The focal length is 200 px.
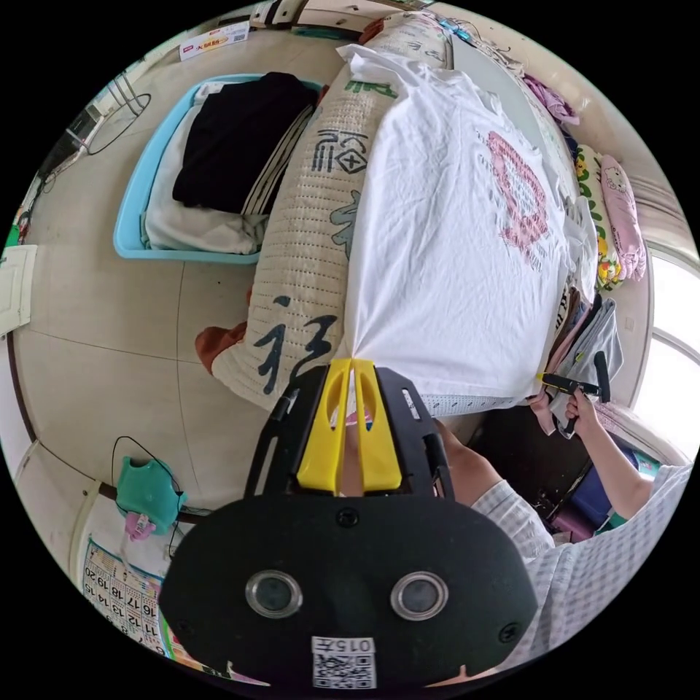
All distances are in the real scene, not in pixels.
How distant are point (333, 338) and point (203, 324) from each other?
504 mm

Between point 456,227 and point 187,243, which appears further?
point 187,243

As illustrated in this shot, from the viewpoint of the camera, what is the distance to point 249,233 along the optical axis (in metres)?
0.31

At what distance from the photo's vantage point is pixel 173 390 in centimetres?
47.8

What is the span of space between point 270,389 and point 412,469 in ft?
0.50

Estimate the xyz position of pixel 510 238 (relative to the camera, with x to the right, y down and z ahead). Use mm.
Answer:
(215, -161, 200)

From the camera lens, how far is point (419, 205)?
0.506 ft

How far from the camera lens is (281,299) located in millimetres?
158

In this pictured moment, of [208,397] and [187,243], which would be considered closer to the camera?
[187,243]

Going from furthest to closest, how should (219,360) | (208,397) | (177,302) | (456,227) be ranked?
1. (208,397)
2. (177,302)
3. (219,360)
4. (456,227)

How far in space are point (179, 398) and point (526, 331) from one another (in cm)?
87.2

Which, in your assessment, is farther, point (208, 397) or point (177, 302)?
point (208, 397)

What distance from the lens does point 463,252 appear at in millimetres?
180

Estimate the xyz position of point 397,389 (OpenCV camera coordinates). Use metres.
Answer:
(0.022, 0.015, 0.095)

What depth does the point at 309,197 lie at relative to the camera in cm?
14.0

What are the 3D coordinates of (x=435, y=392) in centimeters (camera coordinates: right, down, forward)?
(9.5, 4.0, 22.0)

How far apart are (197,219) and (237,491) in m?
0.94

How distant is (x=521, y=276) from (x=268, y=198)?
418mm

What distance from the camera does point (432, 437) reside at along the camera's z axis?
0.07m

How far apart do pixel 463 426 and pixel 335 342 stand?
1.28 m

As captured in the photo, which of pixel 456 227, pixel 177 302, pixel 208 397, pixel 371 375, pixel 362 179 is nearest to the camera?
pixel 371 375

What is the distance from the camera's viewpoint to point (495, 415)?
43.67 inches

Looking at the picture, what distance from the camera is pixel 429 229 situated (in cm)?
16.2
